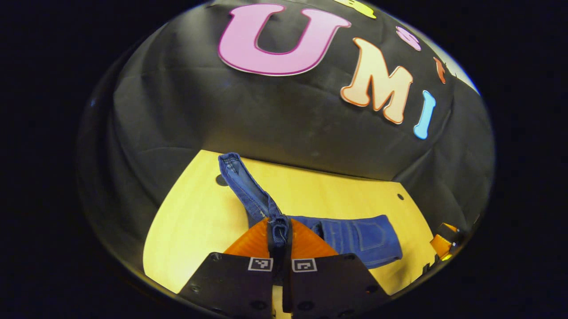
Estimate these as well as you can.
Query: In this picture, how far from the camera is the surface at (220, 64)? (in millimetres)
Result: Approximately 262 mm
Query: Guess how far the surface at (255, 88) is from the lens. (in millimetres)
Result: Approximately 325 mm
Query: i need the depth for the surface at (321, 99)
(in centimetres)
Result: Approximately 34.6 cm
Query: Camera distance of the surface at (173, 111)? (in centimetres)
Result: Approximately 35.6 cm
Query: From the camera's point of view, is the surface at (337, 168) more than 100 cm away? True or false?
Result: False
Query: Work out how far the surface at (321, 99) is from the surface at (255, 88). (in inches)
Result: Approximately 7.1 in
